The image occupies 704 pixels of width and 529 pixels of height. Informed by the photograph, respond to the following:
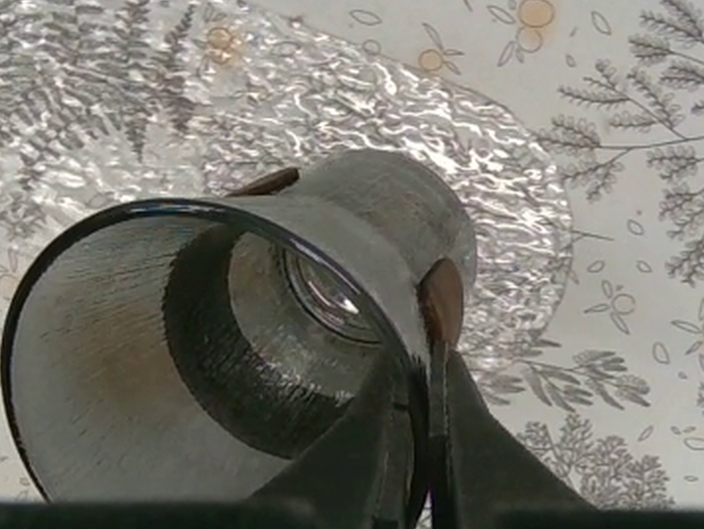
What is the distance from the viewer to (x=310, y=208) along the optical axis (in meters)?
0.150

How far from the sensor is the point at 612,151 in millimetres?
280

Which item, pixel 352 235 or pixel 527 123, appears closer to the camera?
pixel 352 235

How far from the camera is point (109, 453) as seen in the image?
0.545 feet

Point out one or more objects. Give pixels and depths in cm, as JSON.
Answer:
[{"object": "dark cup", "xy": [135, 376], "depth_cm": 17.5}]

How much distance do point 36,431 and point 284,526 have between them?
13.1 centimetres

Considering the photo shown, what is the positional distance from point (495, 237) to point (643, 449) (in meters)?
0.100

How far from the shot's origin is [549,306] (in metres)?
0.288

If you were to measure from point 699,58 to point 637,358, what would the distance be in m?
0.114

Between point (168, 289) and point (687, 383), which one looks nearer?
point (168, 289)

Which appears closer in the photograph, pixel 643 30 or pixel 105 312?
pixel 105 312

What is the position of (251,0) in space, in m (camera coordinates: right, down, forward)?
(-0.037, -0.097, 0.290)

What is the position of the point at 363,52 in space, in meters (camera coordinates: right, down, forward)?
(0.005, -0.078, 0.287)

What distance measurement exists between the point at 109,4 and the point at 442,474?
10.22 inches

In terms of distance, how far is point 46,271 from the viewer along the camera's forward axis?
141 millimetres

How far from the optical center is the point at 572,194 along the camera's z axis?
28.4cm

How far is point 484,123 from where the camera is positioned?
28.5 cm

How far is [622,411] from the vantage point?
289 mm
